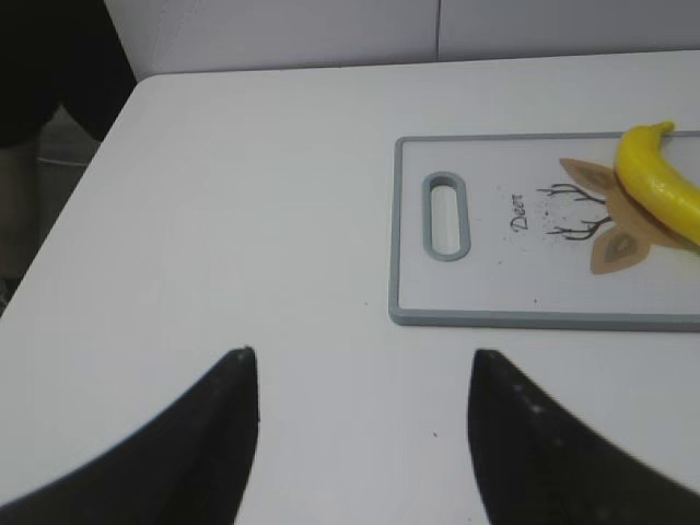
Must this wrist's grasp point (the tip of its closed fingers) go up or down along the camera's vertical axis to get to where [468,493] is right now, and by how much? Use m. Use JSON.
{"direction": "down", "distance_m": 0.119}

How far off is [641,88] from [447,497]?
498 mm

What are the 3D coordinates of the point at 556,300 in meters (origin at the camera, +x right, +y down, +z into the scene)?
(0.155, 0.041, 0.413)

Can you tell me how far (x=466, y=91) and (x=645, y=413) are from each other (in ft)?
1.308

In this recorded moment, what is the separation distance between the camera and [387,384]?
0.383m

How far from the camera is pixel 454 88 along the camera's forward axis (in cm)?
63.0

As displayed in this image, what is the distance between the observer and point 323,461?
350mm

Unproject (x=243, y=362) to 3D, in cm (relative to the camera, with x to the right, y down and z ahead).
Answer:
(-2.2, 2.3, 10.8)

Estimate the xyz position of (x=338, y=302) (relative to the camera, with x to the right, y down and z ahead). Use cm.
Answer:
(-1.2, 4.6, 43.5)

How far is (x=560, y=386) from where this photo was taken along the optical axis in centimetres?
37.3

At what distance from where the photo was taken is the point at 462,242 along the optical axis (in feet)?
1.505

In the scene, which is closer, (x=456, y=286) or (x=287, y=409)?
(x=287, y=409)

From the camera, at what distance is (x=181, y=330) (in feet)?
1.407

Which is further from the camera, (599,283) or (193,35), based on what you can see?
(193,35)

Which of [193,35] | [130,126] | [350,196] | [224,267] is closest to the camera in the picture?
[224,267]

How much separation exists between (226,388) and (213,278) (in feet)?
1.243

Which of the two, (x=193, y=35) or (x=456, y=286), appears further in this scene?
(x=193, y=35)

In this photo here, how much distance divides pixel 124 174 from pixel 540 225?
1.383 ft

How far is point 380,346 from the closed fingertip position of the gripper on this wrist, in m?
0.288

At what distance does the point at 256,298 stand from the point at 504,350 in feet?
0.658

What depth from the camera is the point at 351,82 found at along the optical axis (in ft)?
2.159

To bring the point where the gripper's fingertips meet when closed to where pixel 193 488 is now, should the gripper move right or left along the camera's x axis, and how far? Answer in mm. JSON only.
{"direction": "left", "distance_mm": 25}

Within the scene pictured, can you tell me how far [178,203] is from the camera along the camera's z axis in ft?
1.742

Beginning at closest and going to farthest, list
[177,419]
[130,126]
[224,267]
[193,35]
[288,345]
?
[177,419]
[288,345]
[224,267]
[130,126]
[193,35]

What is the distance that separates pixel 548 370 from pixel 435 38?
17.41 inches

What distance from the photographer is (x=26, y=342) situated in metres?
0.434

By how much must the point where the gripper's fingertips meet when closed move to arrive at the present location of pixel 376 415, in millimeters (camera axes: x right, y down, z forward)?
(14, 83, 249)
